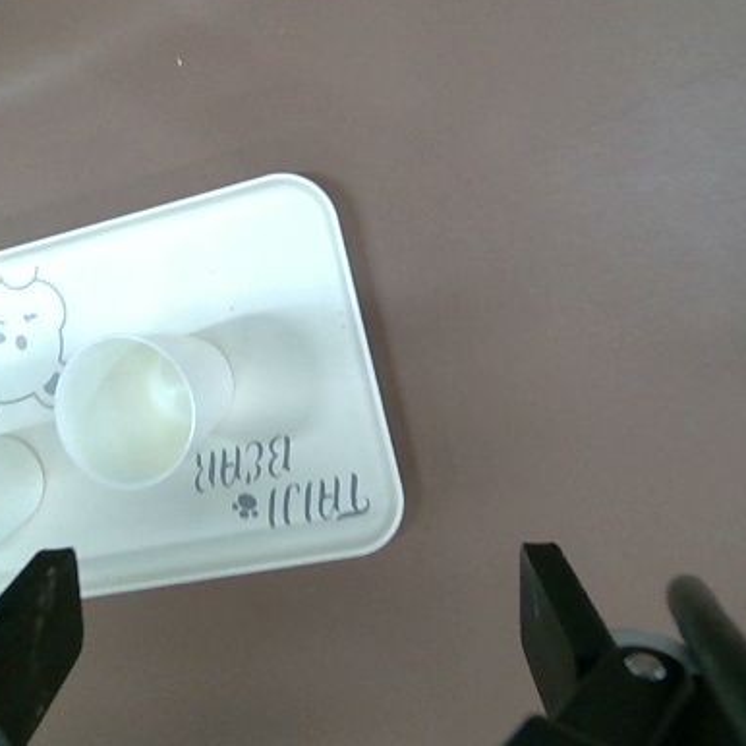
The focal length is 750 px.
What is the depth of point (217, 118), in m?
0.44
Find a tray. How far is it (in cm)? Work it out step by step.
Pixel: (238, 267)
Opposite edges: (99, 225), (185, 580)
Apparent size = sqrt((185 - 99)^2 + (580 - 225)^2) = 365 px
Real size: about 22.3 cm
Depth = focal length * real size / apparent size = 750 * 22.3 / 365 = 45.8 cm
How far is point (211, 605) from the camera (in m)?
0.46
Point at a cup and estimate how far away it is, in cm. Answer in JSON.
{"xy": [136, 402], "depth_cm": 44.5}
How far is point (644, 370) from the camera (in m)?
0.40
